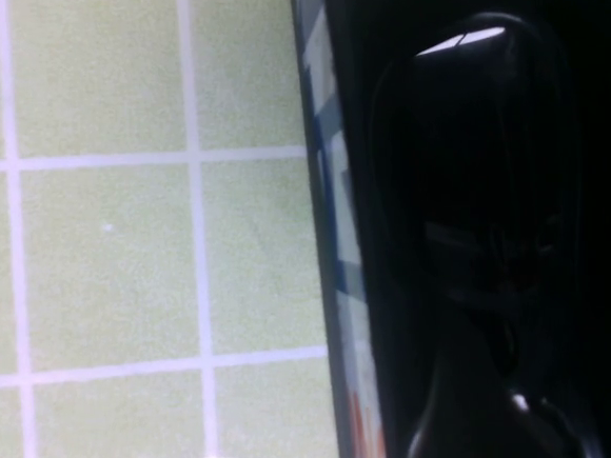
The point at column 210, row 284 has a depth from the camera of 15.6 cm.
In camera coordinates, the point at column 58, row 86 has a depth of 15.3 cm.
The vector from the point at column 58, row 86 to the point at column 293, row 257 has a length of 6.9 cm.
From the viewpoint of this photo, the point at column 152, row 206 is 15.4 cm away.
